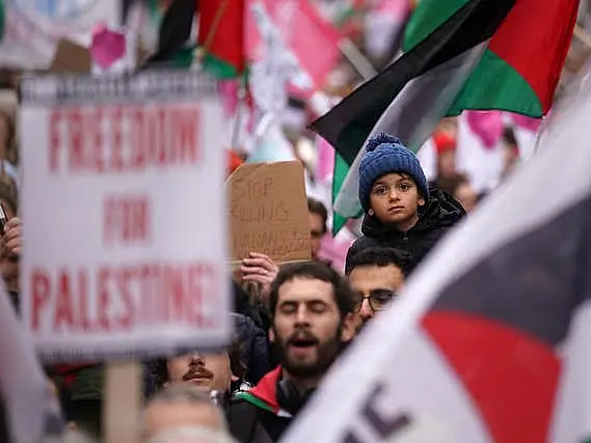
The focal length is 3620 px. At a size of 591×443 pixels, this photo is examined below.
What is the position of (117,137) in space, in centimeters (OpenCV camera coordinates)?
(-42, -20, 849)

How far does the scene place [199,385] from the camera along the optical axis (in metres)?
12.2

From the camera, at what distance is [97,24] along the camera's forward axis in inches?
1025

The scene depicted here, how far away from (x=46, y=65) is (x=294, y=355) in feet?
46.9

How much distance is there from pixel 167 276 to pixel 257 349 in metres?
5.25

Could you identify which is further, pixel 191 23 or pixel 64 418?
pixel 191 23

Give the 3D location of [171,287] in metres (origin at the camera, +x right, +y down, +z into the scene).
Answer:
(-0.29, 0.15, 8.38)

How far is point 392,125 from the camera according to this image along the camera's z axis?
1580 cm

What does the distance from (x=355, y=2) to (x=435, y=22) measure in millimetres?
29123

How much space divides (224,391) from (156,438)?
3.44 meters

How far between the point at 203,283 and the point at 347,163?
297 inches

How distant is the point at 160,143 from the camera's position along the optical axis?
846 centimetres

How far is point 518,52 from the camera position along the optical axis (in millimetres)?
15673

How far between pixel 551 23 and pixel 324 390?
7.17m

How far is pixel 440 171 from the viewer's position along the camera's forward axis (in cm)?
2370

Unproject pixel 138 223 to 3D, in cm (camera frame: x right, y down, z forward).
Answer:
(-36, 0, 842)

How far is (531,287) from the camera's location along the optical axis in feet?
28.7

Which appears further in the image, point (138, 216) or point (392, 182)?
point (392, 182)

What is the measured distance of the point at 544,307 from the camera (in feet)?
28.6

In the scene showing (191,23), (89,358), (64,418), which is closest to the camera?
(89,358)

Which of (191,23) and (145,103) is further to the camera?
(191,23)

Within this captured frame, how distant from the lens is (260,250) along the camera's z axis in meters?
14.3

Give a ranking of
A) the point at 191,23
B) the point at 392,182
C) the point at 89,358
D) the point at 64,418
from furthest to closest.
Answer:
the point at 191,23 → the point at 392,182 → the point at 64,418 → the point at 89,358
